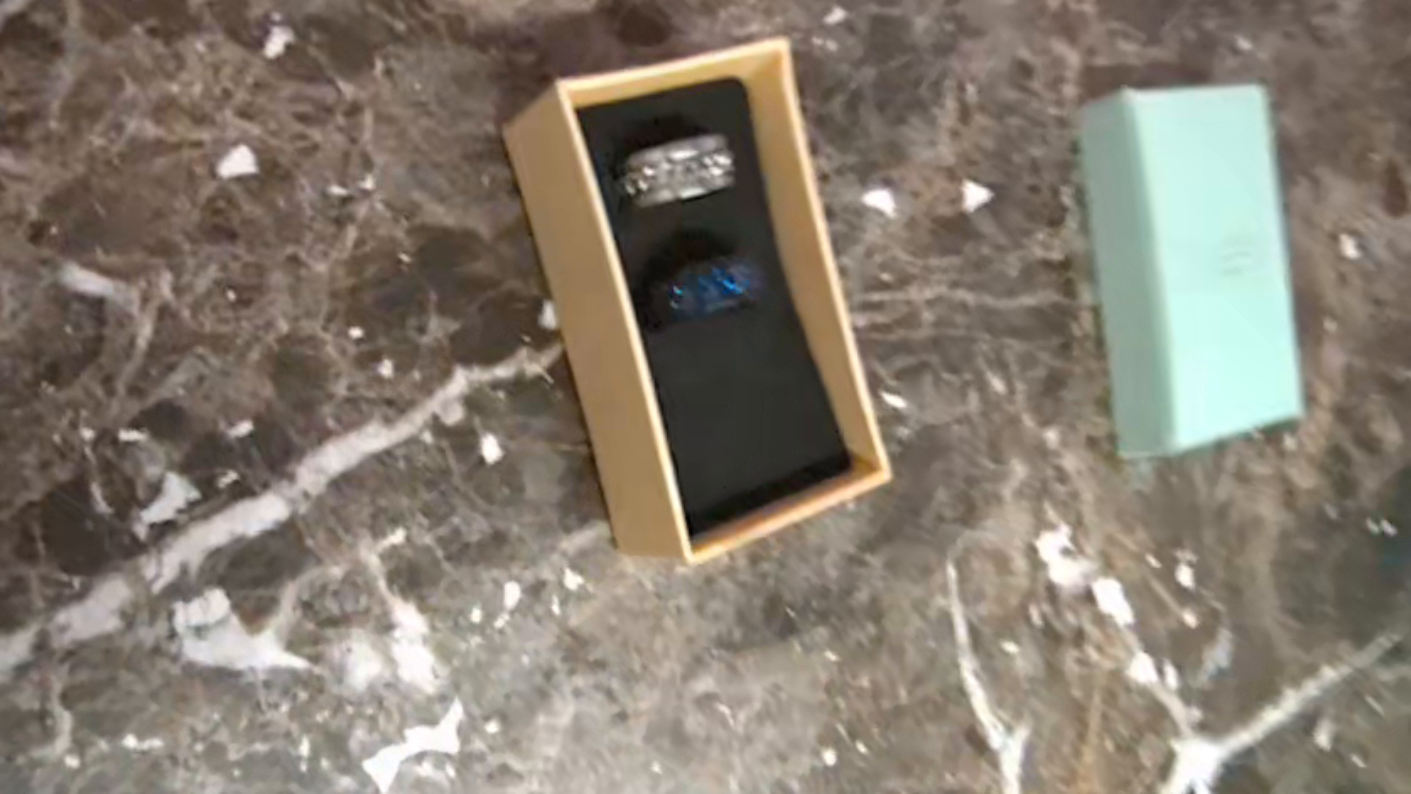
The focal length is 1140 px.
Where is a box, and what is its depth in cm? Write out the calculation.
Location: (721, 406)
Edges: (563, 337), (835, 272)
Size in pixels = sqrt((835 - 563)^2 + (337 - 272)^2) = 280 px
Real size ≈ 5.2 cm
Depth = focal length * real size / size in pixels = 1140 * 5.2 / 280 = 21.2 cm
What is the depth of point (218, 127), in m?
0.18
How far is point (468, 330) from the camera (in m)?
0.20
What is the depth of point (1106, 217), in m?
0.28
